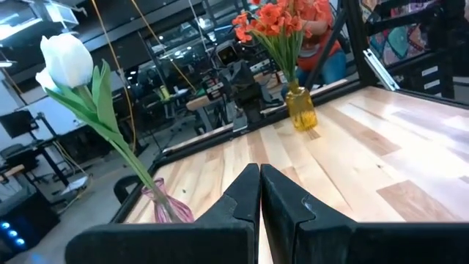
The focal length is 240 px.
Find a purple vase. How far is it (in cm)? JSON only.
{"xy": [181, 210], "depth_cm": 38.7}
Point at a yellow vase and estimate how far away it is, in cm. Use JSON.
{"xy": [302, 113], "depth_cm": 59.8}
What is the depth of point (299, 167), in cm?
46.3
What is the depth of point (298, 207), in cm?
6.6
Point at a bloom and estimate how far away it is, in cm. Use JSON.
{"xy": [66, 53], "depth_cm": 20.5}
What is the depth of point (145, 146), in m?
4.864
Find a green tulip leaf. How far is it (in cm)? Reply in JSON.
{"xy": [101, 89], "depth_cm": 23.9}
